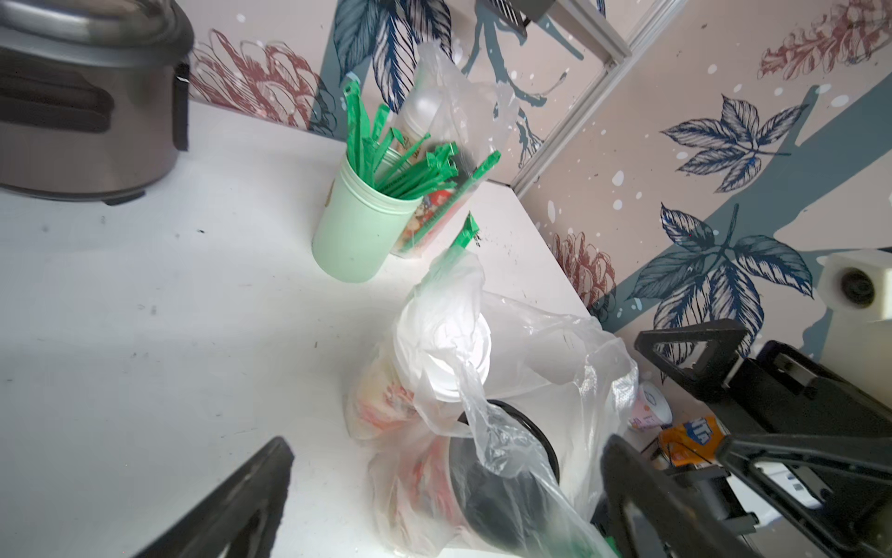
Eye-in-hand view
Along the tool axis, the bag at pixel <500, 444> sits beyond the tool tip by 4 centimeters.
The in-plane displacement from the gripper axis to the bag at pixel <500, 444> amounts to 3 centimeters right and 5 centimeters down.
